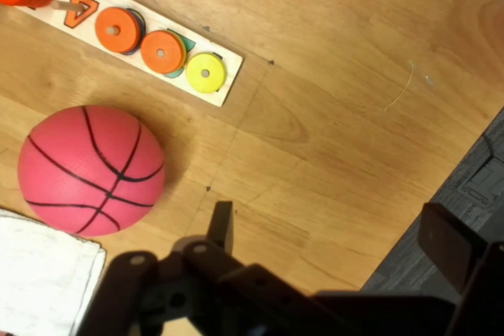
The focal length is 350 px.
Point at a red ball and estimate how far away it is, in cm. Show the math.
Pixel: (91, 160)
Edges: (91, 105), (91, 235)
Span in pixels = 235 - 105 = 130 px
Real span: about 10.8 cm
Distance from the camera = focal length * real span / span in pixels = 350 * 10.8 / 130 = 29.1 cm
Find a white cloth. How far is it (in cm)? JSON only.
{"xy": [27, 268], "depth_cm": 43.1}
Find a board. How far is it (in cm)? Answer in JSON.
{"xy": [74, 22], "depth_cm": 31.6}
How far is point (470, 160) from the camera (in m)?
1.397
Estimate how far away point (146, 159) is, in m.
0.296
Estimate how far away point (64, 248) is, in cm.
42.0
